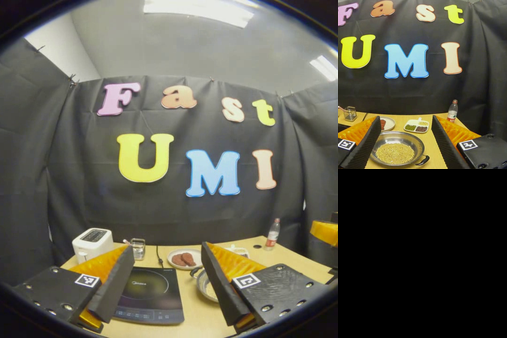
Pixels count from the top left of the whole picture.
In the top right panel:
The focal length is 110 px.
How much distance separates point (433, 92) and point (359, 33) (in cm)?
83.4

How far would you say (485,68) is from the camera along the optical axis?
2.832ft

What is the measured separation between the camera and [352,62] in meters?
0.71

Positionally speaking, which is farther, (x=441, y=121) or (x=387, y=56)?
(x=387, y=56)

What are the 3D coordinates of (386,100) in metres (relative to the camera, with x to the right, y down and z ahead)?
(-0.287, 0.151, 0.815)

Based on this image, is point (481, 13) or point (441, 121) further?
point (481, 13)

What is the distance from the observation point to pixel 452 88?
87.3 centimetres

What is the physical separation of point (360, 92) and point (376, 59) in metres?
0.34

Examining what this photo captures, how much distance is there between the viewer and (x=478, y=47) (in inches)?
31.99

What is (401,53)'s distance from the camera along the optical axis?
2.482ft

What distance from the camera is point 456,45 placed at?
799 mm

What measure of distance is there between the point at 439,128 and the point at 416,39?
2.571ft

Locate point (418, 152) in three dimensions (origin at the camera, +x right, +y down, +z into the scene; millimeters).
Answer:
(-4, 366, 413)

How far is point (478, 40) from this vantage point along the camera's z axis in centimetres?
79.7

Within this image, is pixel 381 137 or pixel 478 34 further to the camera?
pixel 478 34

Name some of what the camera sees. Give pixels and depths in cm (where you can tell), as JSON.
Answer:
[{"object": "wire cup", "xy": [349, 113]}, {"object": "bottle", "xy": [452, 110], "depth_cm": 66.7}, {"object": "shallow steel pot", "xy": [397, 152], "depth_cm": 41.3}]

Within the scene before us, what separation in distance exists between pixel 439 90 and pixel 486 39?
691 millimetres

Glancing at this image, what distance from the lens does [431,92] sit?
33.67 inches
